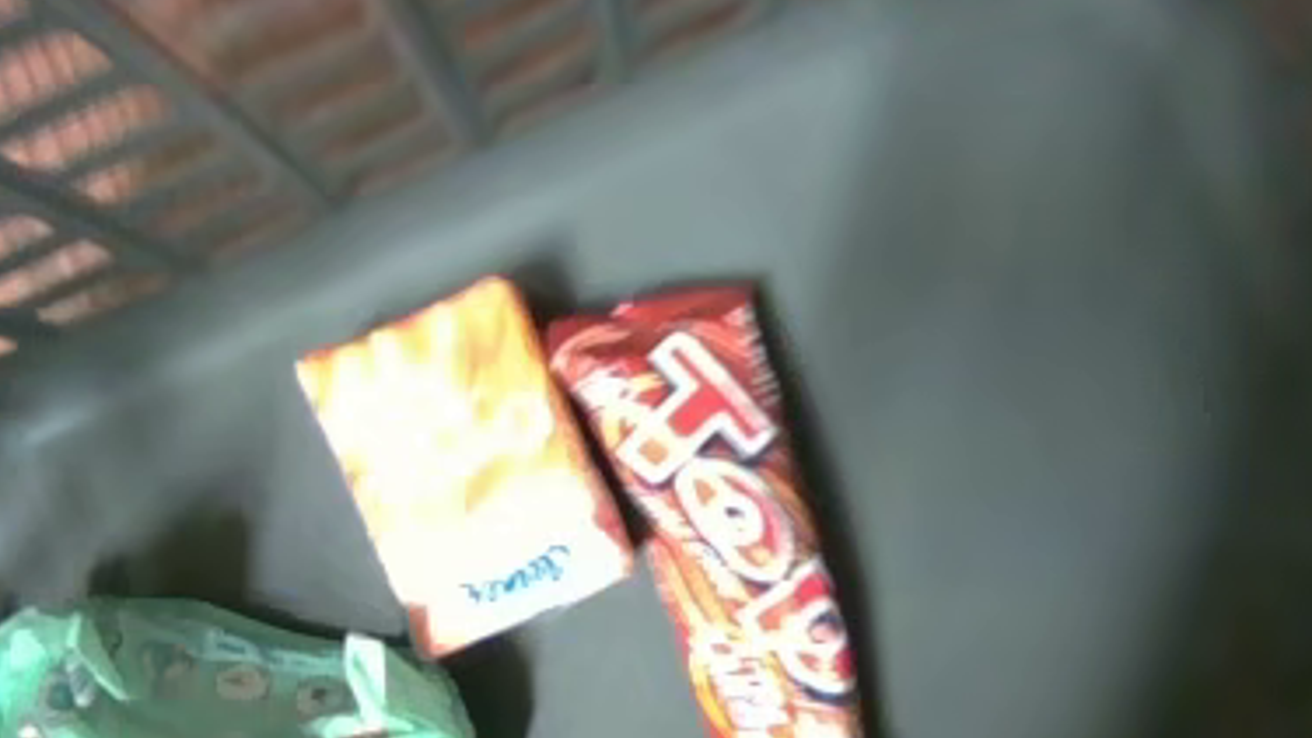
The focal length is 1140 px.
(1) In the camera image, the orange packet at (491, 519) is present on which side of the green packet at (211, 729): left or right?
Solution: right
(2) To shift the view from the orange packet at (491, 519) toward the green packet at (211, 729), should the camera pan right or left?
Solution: left
